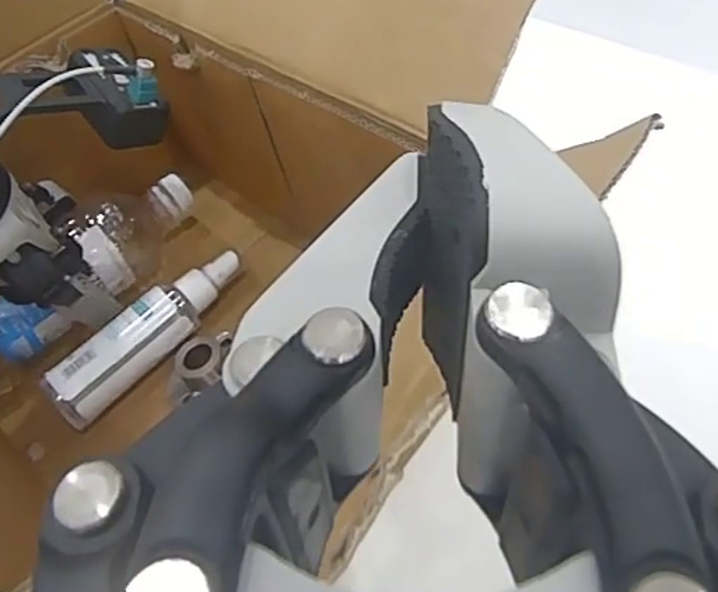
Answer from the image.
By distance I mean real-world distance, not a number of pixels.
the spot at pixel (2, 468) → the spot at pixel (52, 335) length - 0.105 m
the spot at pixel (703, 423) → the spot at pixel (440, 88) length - 0.238 m
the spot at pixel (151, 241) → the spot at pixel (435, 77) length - 0.296 m
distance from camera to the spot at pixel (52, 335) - 0.454 m
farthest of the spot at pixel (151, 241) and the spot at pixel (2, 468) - The spot at pixel (151, 241)
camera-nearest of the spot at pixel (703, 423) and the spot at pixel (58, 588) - The spot at pixel (58, 588)
